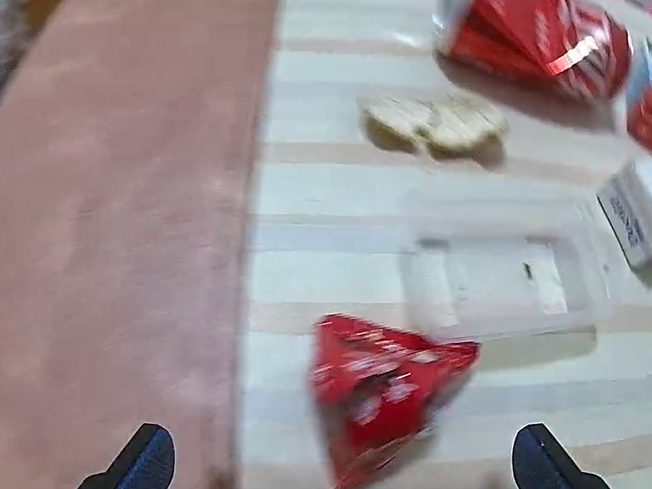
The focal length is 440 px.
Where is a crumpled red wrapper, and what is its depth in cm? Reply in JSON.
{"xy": [385, 390], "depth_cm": 13.7}
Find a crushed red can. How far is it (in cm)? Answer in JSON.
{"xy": [532, 26], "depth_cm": 18.4}
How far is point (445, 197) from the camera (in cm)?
19.4
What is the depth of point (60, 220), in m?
0.179
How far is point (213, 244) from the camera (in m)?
0.180
